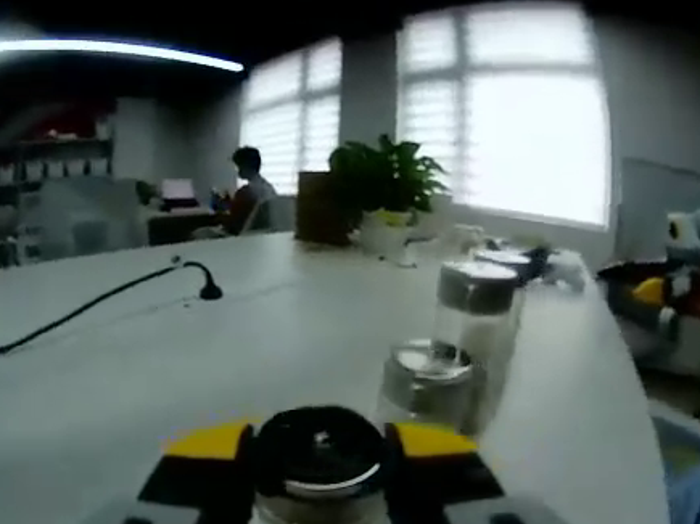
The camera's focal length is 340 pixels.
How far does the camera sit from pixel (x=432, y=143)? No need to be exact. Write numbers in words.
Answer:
Nine feet
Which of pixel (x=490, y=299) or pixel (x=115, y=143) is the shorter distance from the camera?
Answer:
Pixel (x=490, y=299)
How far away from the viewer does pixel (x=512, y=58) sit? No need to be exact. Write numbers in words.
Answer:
Seven feet
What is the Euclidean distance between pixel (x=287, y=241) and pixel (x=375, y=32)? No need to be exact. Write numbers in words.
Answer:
Nine feet
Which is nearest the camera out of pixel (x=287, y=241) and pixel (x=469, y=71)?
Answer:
Pixel (x=287, y=241)
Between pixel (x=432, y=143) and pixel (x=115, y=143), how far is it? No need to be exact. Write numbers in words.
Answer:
Fourteen feet
